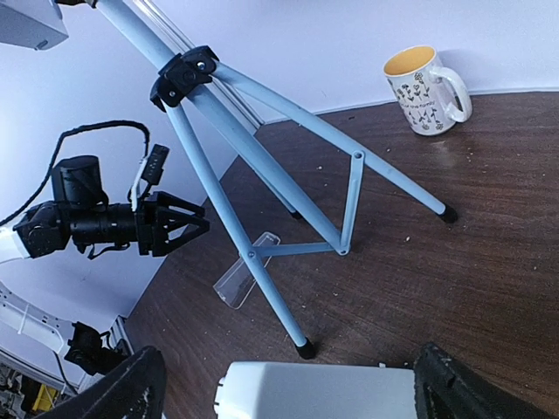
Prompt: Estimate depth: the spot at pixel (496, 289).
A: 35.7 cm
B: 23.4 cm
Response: B: 23.4 cm

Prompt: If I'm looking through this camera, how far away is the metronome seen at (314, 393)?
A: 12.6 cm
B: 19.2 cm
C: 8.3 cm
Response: A: 12.6 cm

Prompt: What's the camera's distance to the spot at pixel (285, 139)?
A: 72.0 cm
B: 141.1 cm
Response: A: 72.0 cm

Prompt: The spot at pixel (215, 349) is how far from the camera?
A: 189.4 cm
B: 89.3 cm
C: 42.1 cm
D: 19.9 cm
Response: C: 42.1 cm

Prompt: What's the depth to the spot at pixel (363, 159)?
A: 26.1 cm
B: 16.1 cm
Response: A: 26.1 cm

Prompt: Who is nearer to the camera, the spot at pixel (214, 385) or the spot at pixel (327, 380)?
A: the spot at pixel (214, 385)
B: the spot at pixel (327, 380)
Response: B: the spot at pixel (327, 380)

